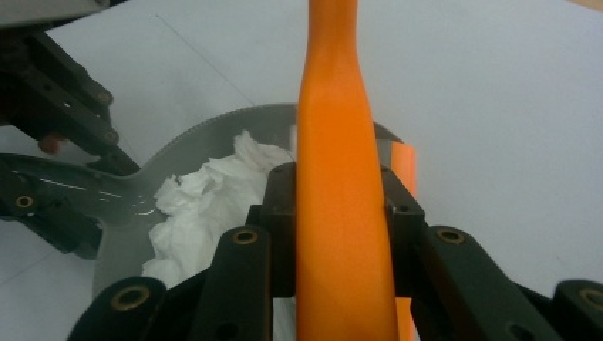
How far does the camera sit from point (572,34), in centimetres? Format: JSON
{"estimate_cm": 26.3}
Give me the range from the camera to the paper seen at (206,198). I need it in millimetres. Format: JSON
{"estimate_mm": 163}
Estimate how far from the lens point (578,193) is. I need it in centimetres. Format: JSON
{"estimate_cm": 18.4}
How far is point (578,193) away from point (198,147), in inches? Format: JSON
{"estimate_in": 8.9}
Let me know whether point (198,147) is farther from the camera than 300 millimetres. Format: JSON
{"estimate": false}
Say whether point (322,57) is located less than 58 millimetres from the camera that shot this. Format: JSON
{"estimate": false}
